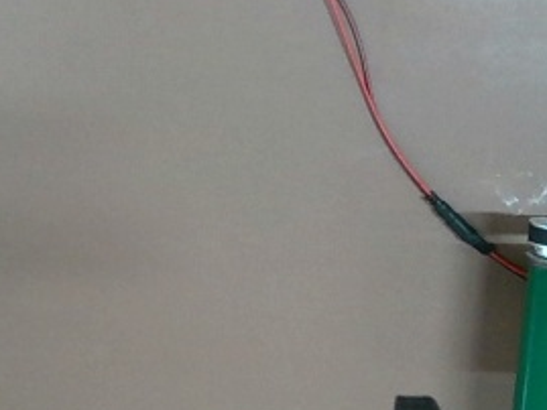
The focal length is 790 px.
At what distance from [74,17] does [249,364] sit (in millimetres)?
277

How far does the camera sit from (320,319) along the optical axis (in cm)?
58.1

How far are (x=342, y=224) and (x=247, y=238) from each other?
6.8cm

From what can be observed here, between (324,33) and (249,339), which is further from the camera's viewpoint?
(249,339)

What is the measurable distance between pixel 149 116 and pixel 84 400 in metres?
0.216

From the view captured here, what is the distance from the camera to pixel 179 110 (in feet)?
1.773

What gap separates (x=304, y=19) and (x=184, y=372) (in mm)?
268

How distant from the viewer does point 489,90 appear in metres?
0.550

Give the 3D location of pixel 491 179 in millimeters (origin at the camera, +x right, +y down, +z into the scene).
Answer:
(151, -19, 564)

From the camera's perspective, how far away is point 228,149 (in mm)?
549

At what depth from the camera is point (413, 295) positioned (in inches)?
22.87

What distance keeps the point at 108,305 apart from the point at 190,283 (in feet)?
0.200

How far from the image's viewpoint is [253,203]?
1.834 ft

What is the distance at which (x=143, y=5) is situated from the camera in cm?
52.2

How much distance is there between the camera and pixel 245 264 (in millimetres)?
569

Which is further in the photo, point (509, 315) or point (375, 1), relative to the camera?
point (509, 315)

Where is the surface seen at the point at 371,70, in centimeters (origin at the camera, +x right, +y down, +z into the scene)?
(6.6, -9.4, 54.2)

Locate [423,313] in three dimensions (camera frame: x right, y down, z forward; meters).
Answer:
(0.106, 0.076, 0.584)

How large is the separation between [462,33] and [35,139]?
30.4cm

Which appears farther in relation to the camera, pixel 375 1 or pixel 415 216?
pixel 415 216

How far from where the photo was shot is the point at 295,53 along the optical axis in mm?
536
